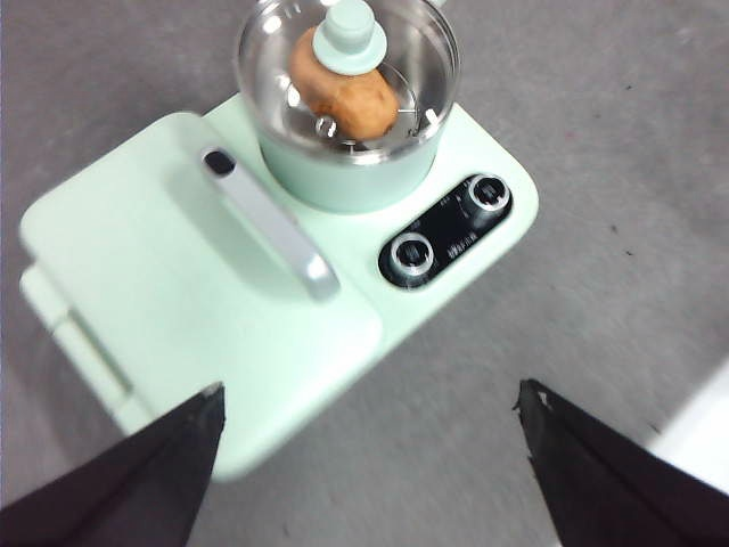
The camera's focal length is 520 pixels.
Suppose the knob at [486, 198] leans over sideways onto the potato. Which side of the knob should be propped, right or left, camera's view?

Left.

If this photo were rotated 180 degrees, which would then sit nearer the bottom edge, the knob or the lid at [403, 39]?

The lid.

The knob would end up on which side, right or left, if the picture were turned through 180°?

Left.

Cutting away the image from the bottom up, is the potato gone before the knob?

No.

